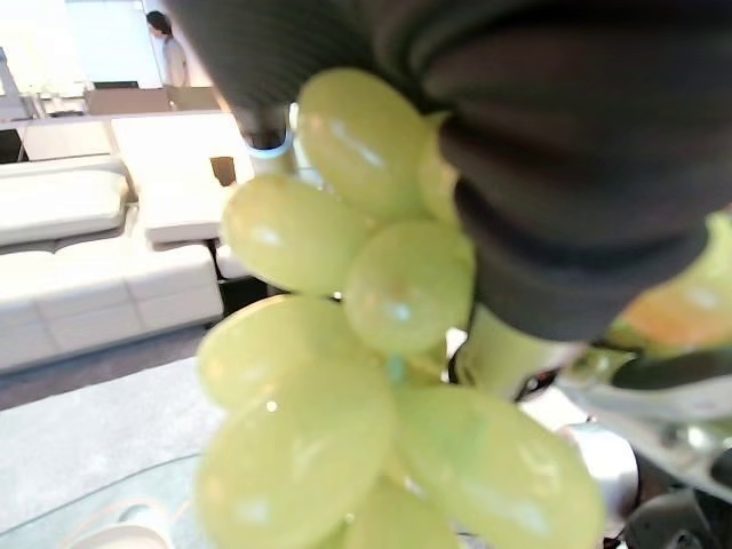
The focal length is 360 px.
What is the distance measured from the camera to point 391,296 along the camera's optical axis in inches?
2.96

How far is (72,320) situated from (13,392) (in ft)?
1.002

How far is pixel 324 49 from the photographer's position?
2.80 inches

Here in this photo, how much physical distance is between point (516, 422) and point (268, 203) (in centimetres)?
7.6

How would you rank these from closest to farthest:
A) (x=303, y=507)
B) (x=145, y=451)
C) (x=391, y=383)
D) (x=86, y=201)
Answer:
(x=303, y=507), (x=391, y=383), (x=145, y=451), (x=86, y=201)

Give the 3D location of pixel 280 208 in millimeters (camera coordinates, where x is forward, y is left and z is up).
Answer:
(85, 23, 21)

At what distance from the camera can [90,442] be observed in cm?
104.4

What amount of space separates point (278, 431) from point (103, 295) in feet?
4.866

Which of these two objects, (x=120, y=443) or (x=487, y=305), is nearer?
(x=487, y=305)

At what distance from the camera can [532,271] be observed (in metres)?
0.060

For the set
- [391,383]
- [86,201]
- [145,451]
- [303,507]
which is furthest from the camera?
[86,201]

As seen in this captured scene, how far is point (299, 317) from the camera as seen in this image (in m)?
0.089

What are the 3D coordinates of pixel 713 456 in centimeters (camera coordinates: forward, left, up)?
(12.6, -12.0, -5.8)

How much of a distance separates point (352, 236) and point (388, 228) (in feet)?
0.033

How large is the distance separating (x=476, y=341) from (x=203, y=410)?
128.4 cm

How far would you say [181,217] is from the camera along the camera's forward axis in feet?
4.580

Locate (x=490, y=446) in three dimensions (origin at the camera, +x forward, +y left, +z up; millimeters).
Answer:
(76, -24, -32)

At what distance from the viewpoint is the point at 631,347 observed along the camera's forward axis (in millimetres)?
122

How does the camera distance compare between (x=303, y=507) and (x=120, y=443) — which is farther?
(x=120, y=443)

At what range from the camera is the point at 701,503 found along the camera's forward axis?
0.218 metres

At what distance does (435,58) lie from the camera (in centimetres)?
5.9

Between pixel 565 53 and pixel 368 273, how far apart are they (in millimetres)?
49
